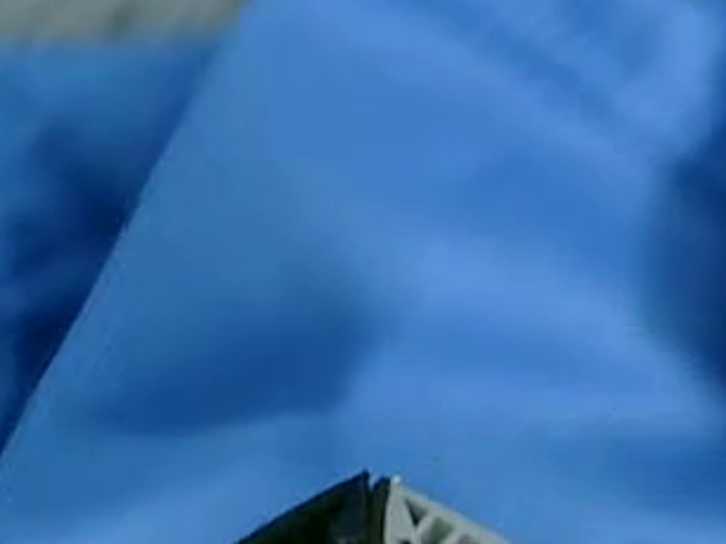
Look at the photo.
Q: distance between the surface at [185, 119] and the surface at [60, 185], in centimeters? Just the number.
2.1

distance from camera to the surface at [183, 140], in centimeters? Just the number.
12.1

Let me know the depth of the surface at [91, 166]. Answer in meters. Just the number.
0.130

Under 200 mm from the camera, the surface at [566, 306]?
Yes.

